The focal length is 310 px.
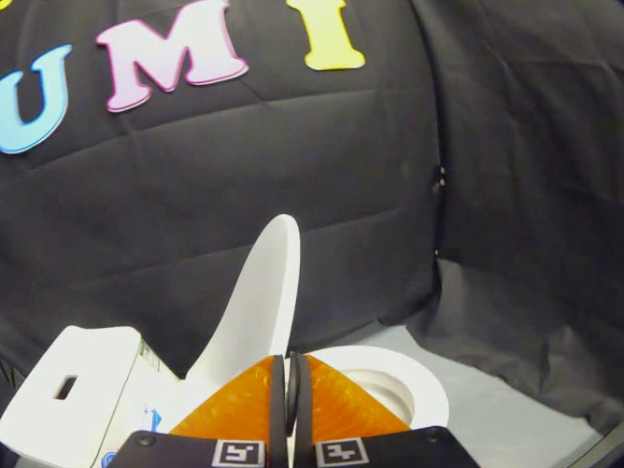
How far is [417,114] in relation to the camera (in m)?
0.74

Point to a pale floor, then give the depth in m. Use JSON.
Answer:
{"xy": [506, 427], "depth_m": 0.433}

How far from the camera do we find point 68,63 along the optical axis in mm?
475

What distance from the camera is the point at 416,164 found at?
800mm

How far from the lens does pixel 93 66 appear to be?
1.653 ft

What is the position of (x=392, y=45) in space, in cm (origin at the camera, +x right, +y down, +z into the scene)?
(22.8, -58.2, 65.6)

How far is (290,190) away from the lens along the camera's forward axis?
2.371 ft

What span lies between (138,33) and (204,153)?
429mm

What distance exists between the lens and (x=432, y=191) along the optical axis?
33.67 inches

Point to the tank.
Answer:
(77,399)

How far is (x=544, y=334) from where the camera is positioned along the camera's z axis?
0.62 meters

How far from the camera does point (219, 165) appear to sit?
0.67m

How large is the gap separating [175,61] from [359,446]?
0.80 m

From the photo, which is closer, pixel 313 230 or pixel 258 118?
pixel 258 118

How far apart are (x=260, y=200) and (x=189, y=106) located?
31.1cm

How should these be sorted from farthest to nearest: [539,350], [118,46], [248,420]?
1. [539,350]
2. [118,46]
3. [248,420]

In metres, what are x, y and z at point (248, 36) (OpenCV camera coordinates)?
(-0.142, -0.543, 0.576)

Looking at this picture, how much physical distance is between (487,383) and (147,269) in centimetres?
92.4

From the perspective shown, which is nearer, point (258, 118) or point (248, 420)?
point (248, 420)
